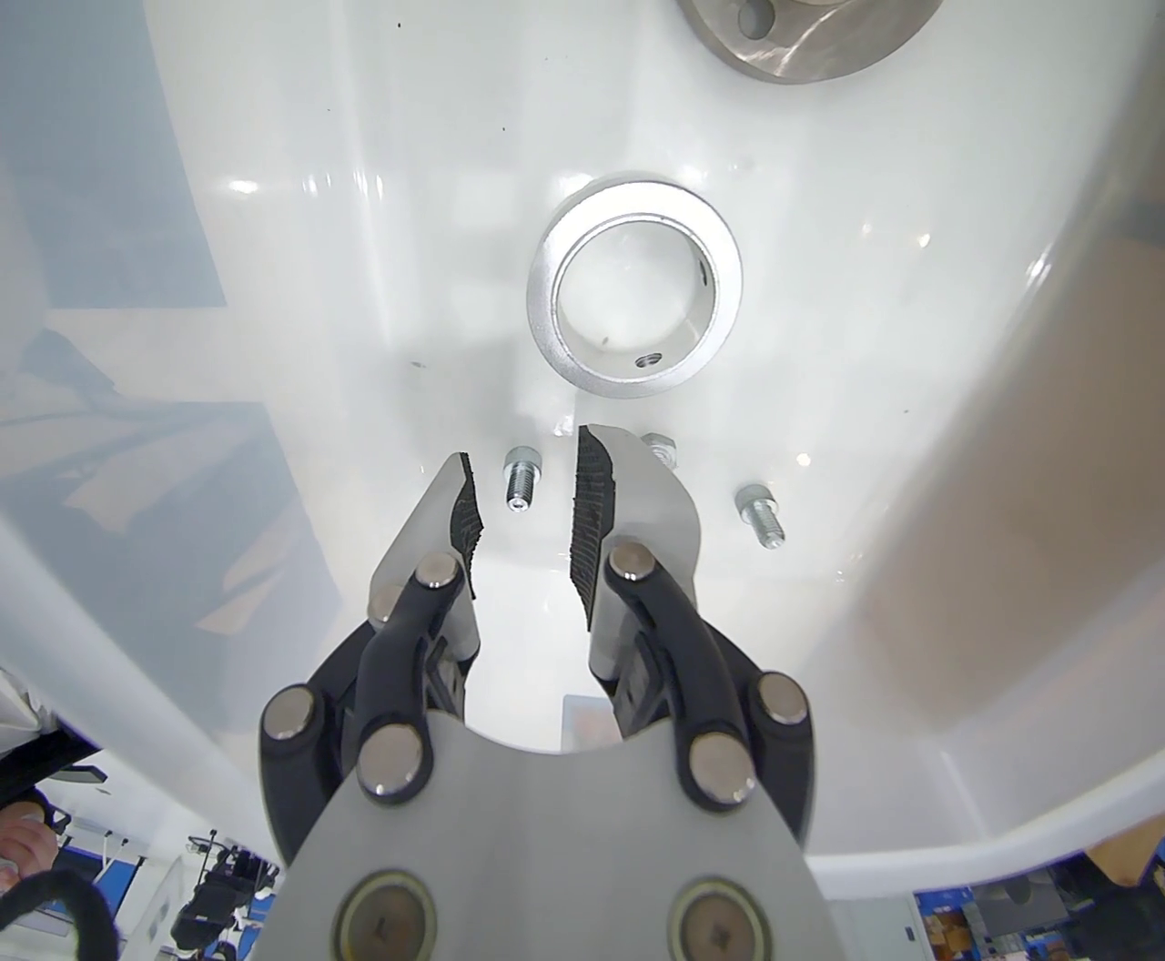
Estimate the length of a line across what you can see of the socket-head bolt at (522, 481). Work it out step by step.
Real size ≈ 2.2 cm
Edge pixels: (522, 446), (522, 511)
Apparent size = 511 - 446 = 65 px
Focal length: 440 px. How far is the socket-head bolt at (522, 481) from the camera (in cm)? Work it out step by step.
Depth = focal length · real size / apparent size = 440 · 2.2 / 65 = 14.9 cm
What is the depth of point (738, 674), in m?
0.074
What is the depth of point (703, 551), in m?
0.169
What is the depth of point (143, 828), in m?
3.480
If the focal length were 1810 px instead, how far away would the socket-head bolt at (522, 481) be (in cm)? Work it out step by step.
Depth = focal length · real size / apparent size = 1810 · 2.2 / 65 = 61.3 cm
